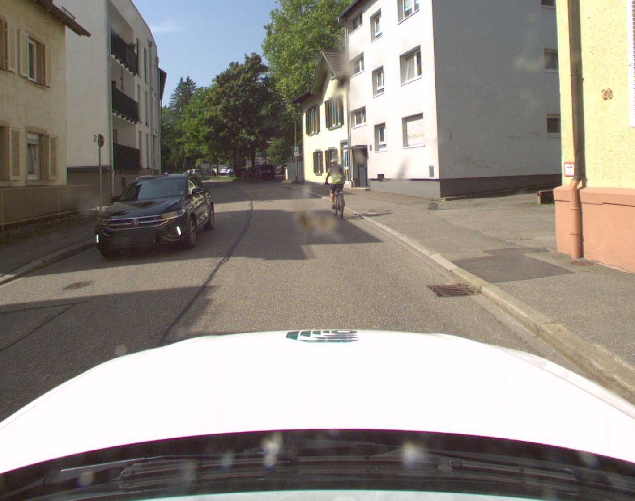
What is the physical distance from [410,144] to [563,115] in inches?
509

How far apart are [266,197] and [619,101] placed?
719 inches

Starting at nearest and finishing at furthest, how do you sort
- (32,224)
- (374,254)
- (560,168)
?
(560,168) < (374,254) < (32,224)

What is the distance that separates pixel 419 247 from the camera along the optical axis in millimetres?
7957

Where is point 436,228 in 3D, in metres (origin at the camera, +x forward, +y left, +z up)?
(10.09, -2.75, 0.54)

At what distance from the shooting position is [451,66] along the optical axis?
16274mm

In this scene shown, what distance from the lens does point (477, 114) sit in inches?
666

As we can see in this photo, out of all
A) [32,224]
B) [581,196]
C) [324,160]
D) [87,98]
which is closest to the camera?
[581,196]

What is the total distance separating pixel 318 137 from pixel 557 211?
25395 mm

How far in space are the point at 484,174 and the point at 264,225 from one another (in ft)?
34.0

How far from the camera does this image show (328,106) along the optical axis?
27696 mm

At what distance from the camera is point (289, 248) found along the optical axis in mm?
8356

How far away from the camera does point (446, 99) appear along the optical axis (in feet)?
53.8

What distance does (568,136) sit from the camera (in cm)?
619

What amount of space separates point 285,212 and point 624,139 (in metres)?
10.9

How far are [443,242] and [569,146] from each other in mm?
2808

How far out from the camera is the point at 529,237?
326 inches

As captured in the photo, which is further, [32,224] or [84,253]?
[32,224]

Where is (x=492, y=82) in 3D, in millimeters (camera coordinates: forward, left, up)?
(16922, -7195, 6807)

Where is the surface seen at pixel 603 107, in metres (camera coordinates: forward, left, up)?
(5.41, -3.72, 1.84)

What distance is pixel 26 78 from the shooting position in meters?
11.8

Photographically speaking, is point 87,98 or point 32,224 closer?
point 32,224

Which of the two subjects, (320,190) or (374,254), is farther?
(320,190)
